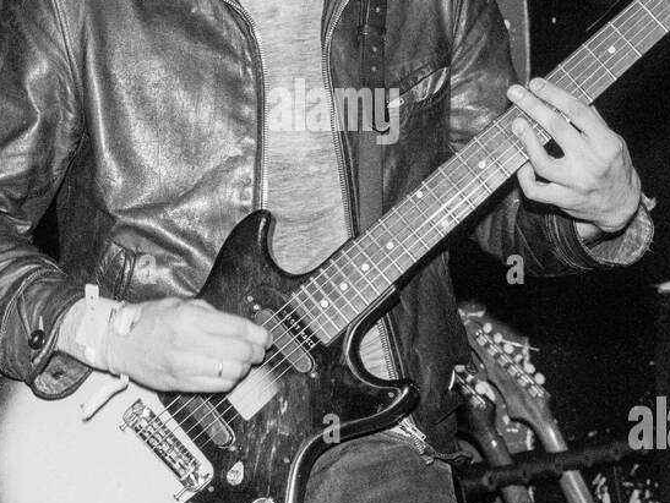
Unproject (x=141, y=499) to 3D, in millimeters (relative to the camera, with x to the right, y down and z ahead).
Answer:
(-258, 330, 2346)

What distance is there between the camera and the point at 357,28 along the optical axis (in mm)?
2418

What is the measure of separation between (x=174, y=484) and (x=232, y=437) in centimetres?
10

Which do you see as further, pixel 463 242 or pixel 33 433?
pixel 463 242

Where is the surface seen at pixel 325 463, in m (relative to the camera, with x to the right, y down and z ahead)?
(-0.01, 0.28, 2.34)

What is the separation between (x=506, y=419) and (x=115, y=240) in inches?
70.5

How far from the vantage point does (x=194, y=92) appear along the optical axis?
2404mm

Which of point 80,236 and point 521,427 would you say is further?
point 521,427

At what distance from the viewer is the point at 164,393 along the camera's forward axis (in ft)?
7.76

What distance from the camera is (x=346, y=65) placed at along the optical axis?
2.40 meters

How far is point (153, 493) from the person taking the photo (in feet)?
7.70

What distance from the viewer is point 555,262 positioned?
8.11ft

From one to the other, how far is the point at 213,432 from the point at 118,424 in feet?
0.43

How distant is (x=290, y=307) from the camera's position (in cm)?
234

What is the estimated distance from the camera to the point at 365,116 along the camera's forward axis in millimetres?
2371

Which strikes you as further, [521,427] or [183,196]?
[521,427]

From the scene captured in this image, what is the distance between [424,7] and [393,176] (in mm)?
259

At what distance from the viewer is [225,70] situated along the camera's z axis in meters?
2.41

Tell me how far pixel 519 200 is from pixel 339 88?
1.03 feet

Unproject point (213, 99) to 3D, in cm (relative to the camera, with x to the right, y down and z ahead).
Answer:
(-17, -21, 240)

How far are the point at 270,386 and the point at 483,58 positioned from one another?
582 mm
